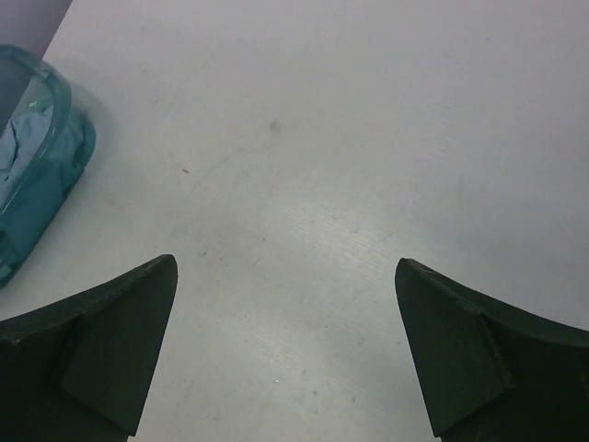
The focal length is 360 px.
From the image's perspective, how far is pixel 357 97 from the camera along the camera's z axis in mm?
397

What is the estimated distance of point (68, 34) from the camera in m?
0.589

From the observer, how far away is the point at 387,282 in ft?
1.139

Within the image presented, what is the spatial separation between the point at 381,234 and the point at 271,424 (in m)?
0.219

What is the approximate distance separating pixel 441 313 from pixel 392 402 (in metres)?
0.264

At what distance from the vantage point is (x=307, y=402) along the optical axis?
0.349m

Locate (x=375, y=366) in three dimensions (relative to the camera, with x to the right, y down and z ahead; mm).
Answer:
(75, 138, 336)

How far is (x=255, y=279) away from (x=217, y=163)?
0.151m

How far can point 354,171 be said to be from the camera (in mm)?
381

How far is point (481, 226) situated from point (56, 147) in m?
0.501

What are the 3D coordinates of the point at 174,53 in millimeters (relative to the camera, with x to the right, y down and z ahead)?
(-168, -231, 500)

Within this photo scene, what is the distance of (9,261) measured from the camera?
1.602ft

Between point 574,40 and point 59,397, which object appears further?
point 574,40

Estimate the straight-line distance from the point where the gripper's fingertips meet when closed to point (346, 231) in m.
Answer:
0.229

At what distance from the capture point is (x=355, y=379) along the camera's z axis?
0.339 m

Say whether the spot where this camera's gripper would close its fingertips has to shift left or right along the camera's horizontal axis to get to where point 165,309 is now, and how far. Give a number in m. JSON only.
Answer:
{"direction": "left", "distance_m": 0.046}

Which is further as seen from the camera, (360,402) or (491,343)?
(360,402)

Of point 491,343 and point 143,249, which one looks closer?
point 491,343

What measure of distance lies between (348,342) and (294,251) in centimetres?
10.5

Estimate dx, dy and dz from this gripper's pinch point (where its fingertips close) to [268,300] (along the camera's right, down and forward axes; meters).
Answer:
(-0.025, 0.068, 0.235)

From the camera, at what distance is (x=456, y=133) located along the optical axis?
1.161 ft

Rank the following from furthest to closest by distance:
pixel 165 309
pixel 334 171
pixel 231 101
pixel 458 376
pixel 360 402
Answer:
pixel 231 101 → pixel 334 171 → pixel 360 402 → pixel 165 309 → pixel 458 376

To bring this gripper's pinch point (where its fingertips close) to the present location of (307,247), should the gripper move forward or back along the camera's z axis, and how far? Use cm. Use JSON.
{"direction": "forward", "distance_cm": 23.2}

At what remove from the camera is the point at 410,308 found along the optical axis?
131mm

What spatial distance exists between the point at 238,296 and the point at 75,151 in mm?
310

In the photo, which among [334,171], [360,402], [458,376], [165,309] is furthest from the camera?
[334,171]

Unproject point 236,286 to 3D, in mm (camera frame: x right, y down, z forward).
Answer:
(-64, 75, 400)
